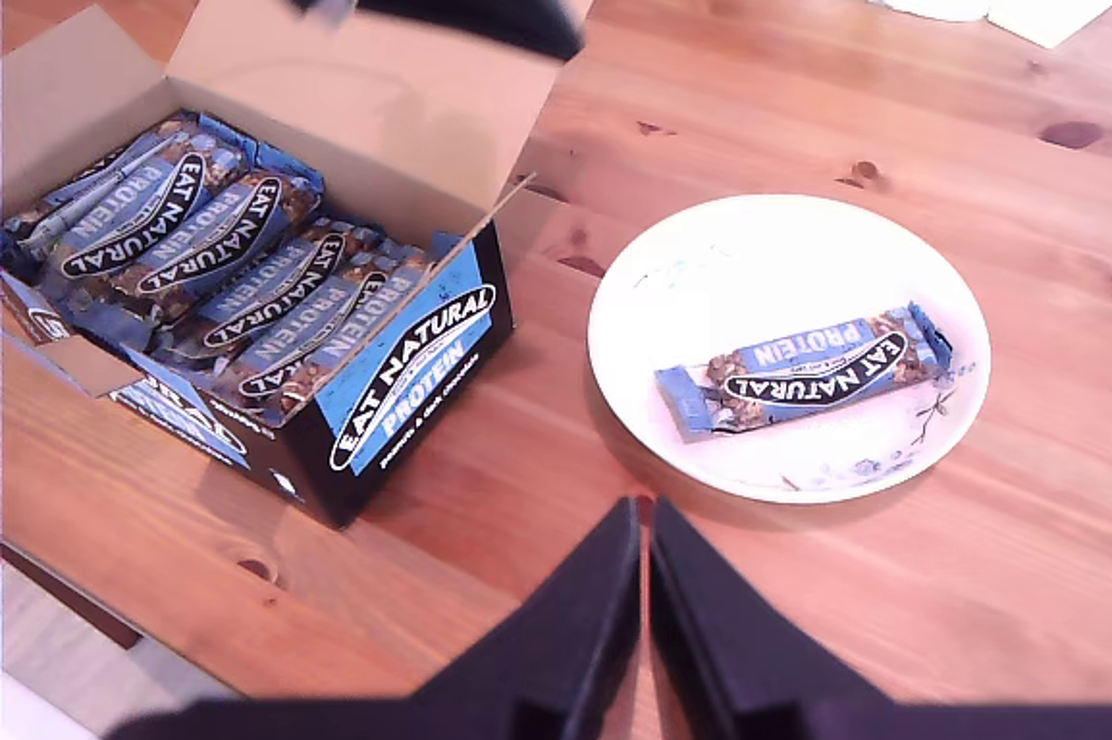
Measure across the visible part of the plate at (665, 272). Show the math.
Actual size: about 19.4 cm
Opposite edges: (588, 349), (991, 349)
Size in pixels = 991 - 588 = 403 px
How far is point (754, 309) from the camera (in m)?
0.478
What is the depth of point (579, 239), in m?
0.528
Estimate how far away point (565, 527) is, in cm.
40.9
